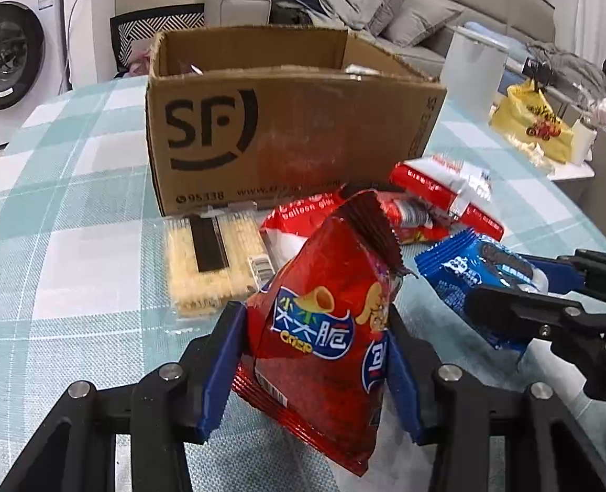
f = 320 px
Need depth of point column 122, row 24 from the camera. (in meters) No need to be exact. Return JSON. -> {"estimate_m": 1.70}
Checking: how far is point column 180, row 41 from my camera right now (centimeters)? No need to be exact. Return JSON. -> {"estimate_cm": 32}
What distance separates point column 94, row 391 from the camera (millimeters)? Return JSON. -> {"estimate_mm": 66}
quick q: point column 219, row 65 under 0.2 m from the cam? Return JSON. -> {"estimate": false}
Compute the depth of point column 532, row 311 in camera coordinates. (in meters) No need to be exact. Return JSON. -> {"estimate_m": 0.11}
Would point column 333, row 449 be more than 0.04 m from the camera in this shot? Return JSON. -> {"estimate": true}
